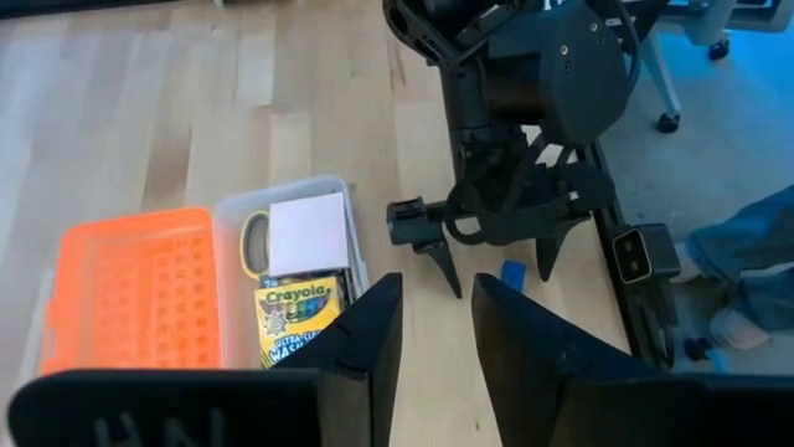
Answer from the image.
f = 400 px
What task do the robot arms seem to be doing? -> Handling a small blue object
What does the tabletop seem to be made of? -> It seems to be made of light-coloured wood.
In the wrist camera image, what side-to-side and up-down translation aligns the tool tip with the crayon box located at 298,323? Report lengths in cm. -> 9.7 cm to the left and 13.6 cm down in the gripper's own frame.
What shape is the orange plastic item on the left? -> Rectangular with rounded corners
